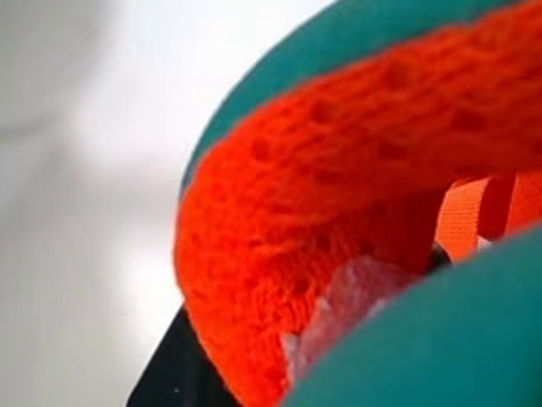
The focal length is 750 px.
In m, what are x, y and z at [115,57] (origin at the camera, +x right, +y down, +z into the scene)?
(-0.065, -0.060, 0.303)

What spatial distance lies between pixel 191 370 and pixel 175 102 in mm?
225

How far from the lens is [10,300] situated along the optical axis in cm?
25.7

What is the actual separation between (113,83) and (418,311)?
0.25 metres

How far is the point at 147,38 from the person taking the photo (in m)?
0.30

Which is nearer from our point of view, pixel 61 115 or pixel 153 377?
pixel 153 377

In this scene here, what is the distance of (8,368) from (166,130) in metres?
0.10

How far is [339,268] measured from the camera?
0.07 metres

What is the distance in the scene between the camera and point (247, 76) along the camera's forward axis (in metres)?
0.06

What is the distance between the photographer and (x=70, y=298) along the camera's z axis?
0.25 metres

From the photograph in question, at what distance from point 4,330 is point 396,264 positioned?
8.46 inches

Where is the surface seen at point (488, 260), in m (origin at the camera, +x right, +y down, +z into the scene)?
(0.018, 0.005, 0.063)

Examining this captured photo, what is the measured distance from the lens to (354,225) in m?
0.07

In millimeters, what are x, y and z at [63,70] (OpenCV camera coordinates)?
(-87, -55, 305)

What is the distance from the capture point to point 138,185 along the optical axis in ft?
0.88

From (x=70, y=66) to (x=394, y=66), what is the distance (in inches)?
10.61

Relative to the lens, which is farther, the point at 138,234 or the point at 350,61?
the point at 138,234

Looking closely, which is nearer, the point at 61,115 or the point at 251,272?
the point at 251,272

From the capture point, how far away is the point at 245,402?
6.8 centimetres

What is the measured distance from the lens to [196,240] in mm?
64

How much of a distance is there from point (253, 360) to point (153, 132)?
0.22 metres
